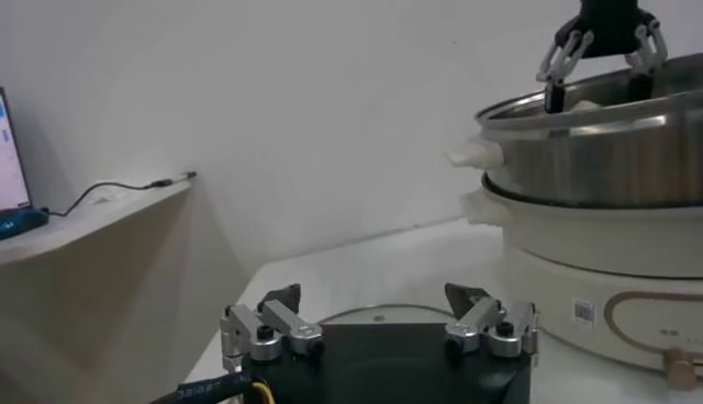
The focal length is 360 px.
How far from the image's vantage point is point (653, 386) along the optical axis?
27.6 centimetres

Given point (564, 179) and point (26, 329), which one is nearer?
point (564, 179)

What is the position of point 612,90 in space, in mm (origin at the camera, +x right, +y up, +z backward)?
(317, 141, -440)

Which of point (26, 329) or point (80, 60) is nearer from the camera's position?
point (80, 60)

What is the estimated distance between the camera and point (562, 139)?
259mm

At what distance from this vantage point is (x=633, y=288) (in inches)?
10.36

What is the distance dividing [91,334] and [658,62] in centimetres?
115.1

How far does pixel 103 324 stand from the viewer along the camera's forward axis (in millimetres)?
841

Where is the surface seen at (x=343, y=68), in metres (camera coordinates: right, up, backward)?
(-0.021, 0.247, -0.650)

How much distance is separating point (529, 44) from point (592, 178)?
1.545 feet

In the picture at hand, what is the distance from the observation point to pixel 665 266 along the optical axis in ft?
0.814

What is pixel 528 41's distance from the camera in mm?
620

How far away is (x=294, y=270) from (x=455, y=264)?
0.295 m

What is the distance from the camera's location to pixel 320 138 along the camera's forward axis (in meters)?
0.690

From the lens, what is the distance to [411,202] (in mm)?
717

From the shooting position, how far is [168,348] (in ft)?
2.797

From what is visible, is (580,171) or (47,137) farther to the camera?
(47,137)

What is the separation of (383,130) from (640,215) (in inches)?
19.05

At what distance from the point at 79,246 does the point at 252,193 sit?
16.30 inches

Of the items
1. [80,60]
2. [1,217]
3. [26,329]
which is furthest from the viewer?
[26,329]

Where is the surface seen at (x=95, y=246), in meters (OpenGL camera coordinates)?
(-0.567, -0.089, -0.780)

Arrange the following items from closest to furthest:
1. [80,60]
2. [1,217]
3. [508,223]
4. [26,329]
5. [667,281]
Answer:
[667,281] → [508,223] → [1,217] → [80,60] → [26,329]

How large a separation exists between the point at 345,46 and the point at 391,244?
1.206ft
